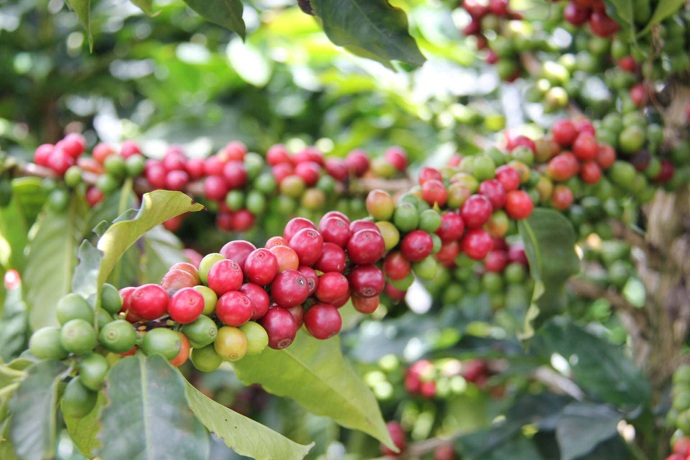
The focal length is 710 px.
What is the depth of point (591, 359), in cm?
40.6
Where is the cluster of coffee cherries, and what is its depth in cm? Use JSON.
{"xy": [224, 174], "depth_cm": 39.9}
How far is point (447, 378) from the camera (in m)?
0.554
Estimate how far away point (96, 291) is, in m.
0.223
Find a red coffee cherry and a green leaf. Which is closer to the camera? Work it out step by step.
Red coffee cherry: at (279, 327), depth: about 24.7 cm
Green leaf: at (317, 383), depth: about 28.8 cm
Depths: 24.7 < 28.8
Closer to the camera: red coffee cherry
